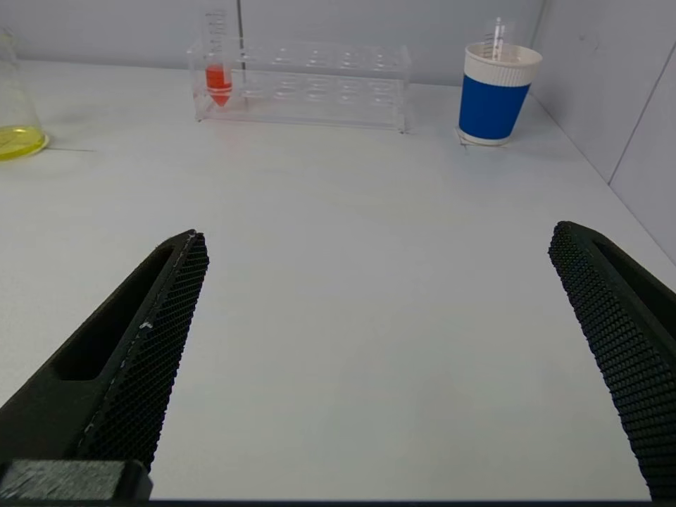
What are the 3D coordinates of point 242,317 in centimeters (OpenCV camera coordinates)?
(-5.9, 4.0, 28.7)

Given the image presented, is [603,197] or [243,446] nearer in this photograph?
[243,446]

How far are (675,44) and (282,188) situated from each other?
1.126 ft

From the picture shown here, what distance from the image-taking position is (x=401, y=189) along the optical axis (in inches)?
16.47

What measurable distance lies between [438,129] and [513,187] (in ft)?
0.445

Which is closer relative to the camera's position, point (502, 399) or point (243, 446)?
point (243, 446)

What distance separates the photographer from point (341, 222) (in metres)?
0.373

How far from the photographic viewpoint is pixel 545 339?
28.4 cm

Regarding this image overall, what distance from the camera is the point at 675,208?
0.356 m

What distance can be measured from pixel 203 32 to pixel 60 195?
368 millimetres

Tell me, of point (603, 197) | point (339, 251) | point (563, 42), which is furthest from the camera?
point (563, 42)

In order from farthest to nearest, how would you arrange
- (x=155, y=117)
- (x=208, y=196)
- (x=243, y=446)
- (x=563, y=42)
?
(x=563, y=42) → (x=155, y=117) → (x=208, y=196) → (x=243, y=446)

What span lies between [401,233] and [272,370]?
0.162m

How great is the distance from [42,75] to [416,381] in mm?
647

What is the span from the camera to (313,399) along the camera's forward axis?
0.796 ft

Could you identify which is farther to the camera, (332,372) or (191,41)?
(191,41)

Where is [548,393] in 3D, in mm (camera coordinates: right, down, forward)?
(117, 78, 251)

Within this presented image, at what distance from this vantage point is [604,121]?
0.460 metres

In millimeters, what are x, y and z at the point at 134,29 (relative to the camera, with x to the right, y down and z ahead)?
(-283, -312, 642)

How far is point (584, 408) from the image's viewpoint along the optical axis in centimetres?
24.5

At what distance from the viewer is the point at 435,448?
0.223m

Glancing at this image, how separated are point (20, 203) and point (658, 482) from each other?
43.9 cm

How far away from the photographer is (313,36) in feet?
2.107
